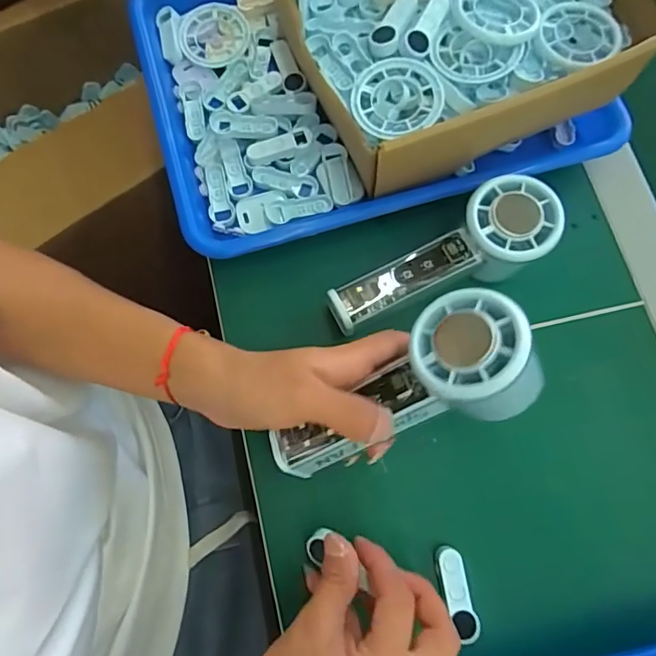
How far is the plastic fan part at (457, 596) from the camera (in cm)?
30.3
